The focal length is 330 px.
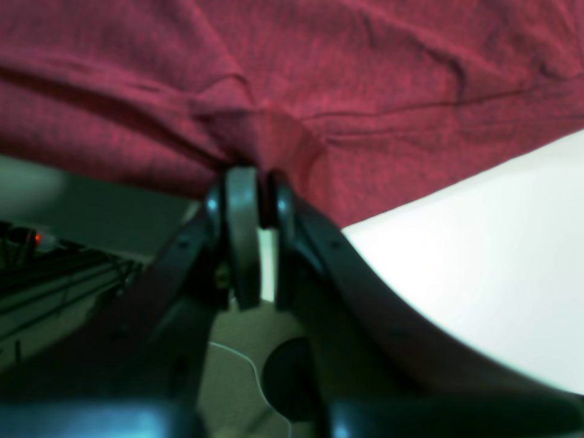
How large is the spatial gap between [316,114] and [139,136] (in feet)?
0.254

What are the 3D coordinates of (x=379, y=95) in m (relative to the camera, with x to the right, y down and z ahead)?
(0.040, -0.058, 0.159)

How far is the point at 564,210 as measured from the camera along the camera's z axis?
7.73 inches

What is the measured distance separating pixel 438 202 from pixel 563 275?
8.4cm

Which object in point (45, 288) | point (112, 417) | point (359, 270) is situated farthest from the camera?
point (45, 288)

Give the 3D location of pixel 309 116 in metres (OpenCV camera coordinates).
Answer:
(0.008, -0.046, 0.151)

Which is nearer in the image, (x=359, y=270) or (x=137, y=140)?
(x=359, y=270)

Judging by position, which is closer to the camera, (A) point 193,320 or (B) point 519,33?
(A) point 193,320

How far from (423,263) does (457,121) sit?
72mm

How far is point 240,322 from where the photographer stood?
849 millimetres

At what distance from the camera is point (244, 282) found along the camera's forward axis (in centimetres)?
9.7

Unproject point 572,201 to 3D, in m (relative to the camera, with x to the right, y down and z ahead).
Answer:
(0.154, -0.010, 0.197)

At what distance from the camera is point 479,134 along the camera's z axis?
169 millimetres

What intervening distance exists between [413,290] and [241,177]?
122 millimetres

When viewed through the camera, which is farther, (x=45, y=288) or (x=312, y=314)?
(x=45, y=288)

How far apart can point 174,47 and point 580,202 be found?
22.8cm

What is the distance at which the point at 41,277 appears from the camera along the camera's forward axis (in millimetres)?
343

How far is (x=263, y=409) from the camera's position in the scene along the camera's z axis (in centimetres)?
85.7

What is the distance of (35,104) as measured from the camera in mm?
128

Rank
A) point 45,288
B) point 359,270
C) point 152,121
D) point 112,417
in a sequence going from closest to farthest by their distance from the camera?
point 112,417 < point 359,270 < point 152,121 < point 45,288

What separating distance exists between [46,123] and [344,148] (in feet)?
0.420

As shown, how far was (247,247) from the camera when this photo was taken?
93mm

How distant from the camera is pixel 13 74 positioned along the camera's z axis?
0.127 meters
